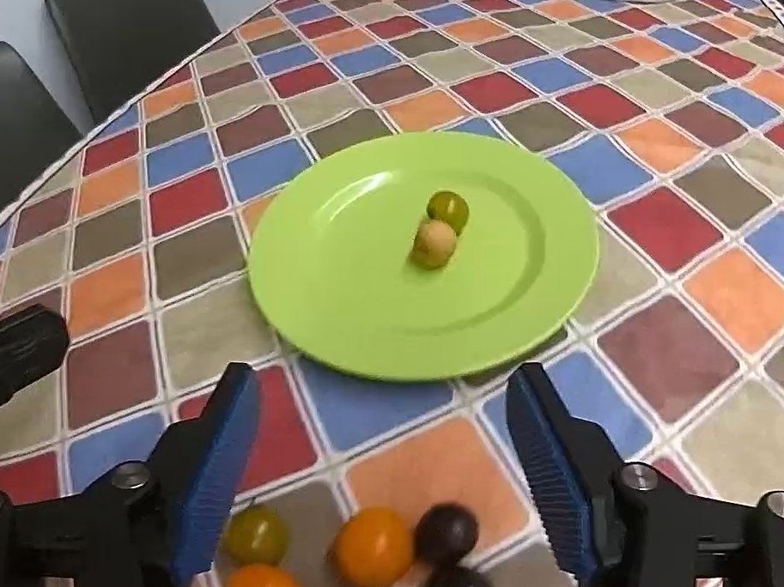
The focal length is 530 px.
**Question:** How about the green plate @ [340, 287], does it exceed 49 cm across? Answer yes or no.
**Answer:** No

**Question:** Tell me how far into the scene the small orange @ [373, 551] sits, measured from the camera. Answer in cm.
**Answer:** 18.3 cm

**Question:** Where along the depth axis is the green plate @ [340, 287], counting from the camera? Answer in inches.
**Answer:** 12.7 in

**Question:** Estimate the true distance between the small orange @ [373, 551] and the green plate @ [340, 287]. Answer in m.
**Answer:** 0.168 m

